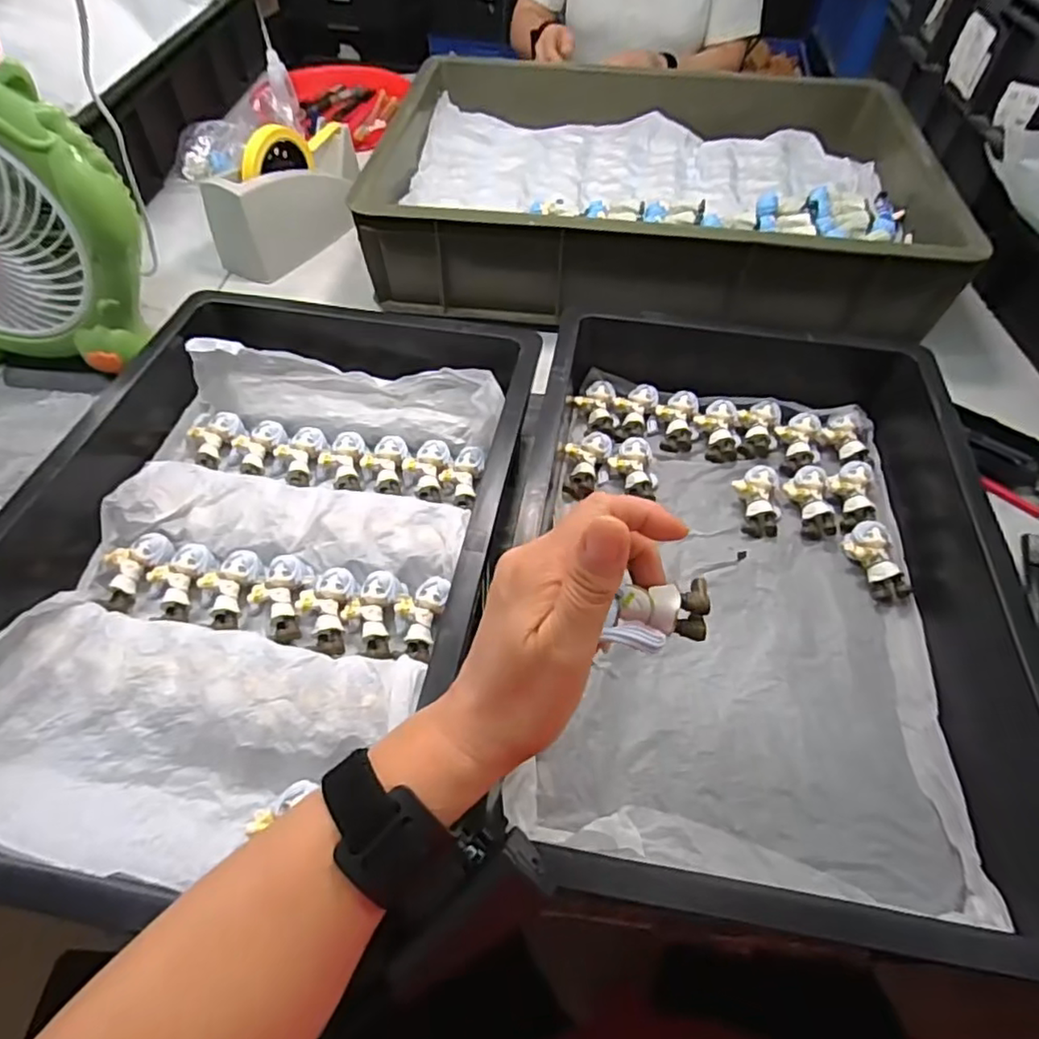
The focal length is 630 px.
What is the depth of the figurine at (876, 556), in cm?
46.9
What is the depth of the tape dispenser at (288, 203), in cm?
69.5
